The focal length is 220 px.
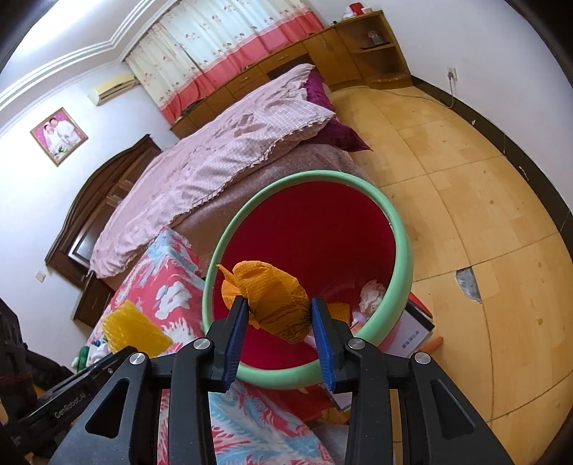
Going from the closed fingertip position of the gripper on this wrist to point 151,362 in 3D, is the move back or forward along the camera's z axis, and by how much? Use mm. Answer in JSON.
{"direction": "back", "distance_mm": 63}

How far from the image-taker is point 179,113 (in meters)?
2.645

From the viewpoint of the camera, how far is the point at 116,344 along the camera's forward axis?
0.476 ft

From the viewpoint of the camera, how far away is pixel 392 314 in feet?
0.451

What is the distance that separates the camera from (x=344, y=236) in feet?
1.067

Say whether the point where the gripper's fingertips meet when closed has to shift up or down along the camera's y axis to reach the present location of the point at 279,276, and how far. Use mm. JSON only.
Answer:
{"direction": "up", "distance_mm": 21}

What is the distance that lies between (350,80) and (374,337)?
8.772 feet

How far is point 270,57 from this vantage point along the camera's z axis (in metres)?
1.940

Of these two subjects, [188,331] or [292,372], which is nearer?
[292,372]

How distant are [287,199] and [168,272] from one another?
21.1 cm

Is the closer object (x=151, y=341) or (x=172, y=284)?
(x=151, y=341)

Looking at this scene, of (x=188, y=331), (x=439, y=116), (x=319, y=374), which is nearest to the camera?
(x=319, y=374)

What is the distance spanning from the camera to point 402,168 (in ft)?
2.981

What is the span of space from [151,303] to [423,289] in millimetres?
703

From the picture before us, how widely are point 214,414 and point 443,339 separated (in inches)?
24.31

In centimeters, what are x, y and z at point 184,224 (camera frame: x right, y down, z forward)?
(-34.5, -7.5, 73.5)

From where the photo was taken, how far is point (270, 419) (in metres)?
0.155

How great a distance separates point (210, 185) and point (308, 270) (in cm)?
46.0

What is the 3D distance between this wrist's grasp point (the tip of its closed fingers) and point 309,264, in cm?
25.2

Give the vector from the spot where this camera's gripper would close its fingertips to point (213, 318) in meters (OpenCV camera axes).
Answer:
(-0.081, 0.050, 0.113)

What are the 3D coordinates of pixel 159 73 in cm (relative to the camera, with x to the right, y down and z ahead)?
(-182.2, -256.3, 217.5)

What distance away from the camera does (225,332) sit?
0.084 metres

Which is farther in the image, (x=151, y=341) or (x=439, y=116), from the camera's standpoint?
(x=439, y=116)

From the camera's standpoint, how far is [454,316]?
47.3 centimetres

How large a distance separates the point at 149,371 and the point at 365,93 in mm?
2396

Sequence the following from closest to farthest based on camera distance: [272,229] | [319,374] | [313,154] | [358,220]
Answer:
[319,374], [358,220], [272,229], [313,154]

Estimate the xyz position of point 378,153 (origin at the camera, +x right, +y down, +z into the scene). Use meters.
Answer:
(0.528, -0.500, 1.059)
